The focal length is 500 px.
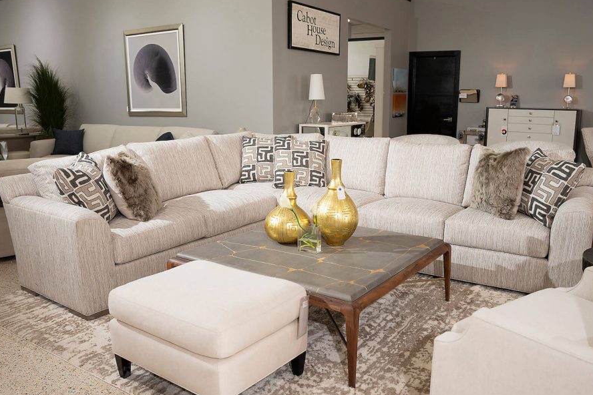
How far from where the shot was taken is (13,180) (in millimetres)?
3166

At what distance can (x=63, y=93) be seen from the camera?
722 centimetres

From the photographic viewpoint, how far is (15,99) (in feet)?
23.1

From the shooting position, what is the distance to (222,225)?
11.6ft

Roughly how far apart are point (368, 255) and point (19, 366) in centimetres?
173

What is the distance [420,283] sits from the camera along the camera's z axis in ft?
10.8

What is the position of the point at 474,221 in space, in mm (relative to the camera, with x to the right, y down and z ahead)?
(1151, 153, 3188)

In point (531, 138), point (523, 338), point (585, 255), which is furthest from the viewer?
point (531, 138)

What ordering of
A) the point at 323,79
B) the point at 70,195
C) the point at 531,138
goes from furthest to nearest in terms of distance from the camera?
1. the point at 531,138
2. the point at 323,79
3. the point at 70,195

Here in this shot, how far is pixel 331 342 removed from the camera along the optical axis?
2.50m

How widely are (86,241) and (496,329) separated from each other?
2161 mm

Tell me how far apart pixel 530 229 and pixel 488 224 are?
25 centimetres

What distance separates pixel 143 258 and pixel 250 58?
9.95 feet

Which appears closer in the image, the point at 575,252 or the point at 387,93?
the point at 575,252

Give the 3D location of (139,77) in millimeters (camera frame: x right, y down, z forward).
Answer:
(-1965, -1499, 6362)

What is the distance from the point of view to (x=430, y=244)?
2.74 metres

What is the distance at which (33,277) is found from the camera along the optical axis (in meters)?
3.11

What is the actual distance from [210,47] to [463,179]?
3.35 metres

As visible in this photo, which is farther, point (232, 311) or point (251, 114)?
point (251, 114)

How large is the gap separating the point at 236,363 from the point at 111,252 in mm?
1359

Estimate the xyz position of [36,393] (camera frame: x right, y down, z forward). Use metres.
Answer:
(-1.10, 0.83, 2.13)

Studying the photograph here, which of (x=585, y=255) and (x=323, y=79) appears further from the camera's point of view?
(x=323, y=79)

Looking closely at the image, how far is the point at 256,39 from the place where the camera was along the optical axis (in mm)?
5334
